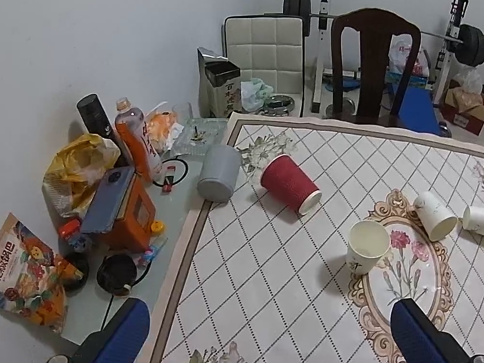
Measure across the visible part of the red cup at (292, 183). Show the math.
Real size: about 7.4 cm
Edges: (278, 198), (304, 172)
Size in the image = sqrt((304 - 278)^2 + (198 - 172)^2) = 37 px
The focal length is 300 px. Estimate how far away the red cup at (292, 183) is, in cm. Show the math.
Depth = focal length * real size / size in the image = 300 * 7.4 / 37 = 60.0 cm
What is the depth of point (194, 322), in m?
0.48
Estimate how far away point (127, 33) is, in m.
0.64
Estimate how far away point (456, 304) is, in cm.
46.4
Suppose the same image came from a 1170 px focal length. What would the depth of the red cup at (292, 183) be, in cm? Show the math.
Depth = focal length * real size / size in the image = 1170 * 7.4 / 37 = 234.0 cm
